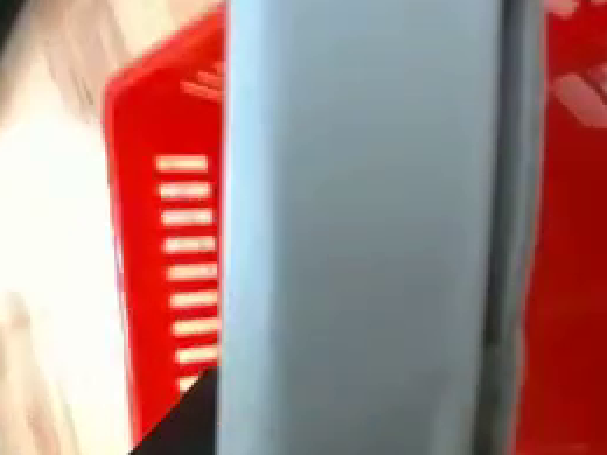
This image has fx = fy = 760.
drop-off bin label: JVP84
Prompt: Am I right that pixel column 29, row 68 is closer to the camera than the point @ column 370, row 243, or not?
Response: no

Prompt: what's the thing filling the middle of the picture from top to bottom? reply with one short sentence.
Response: it's a blurry, smooth pale grey-blue object, too close up to say exactly what it is.

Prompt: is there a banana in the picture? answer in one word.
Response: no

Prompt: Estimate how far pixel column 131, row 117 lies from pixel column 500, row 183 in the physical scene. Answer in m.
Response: 0.145 m

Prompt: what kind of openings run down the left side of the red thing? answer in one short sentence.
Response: it has a column of short horizontal slots.

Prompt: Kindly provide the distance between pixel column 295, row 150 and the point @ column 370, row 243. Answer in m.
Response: 0.008 m

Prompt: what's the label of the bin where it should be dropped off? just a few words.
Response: bin JVP84

